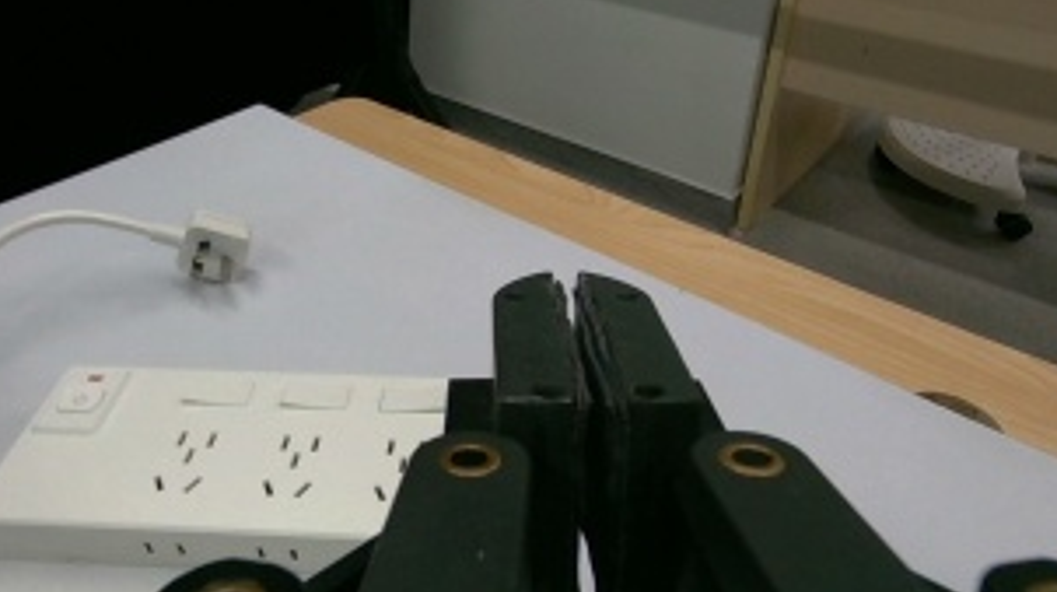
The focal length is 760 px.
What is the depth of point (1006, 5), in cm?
114.5
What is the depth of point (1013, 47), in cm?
116.5
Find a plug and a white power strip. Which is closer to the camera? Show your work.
Plug: pixel (215, 243), depth ≈ 42.4 cm
White power strip: pixel (173, 467), depth ≈ 30.4 cm
Comparison: 30.4 < 42.4
Closer: white power strip
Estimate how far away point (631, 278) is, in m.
0.444
